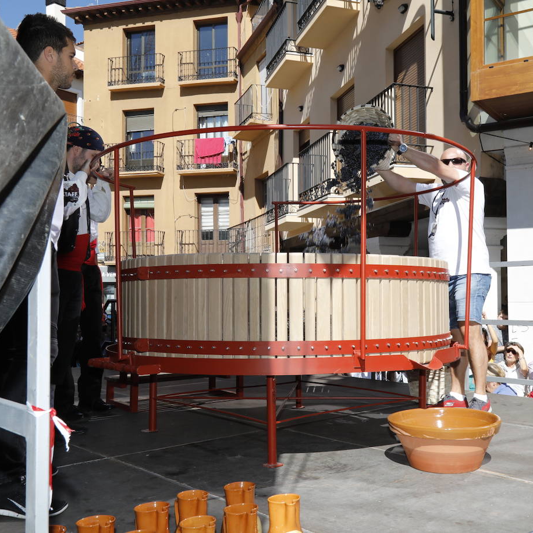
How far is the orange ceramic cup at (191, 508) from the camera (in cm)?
259.2
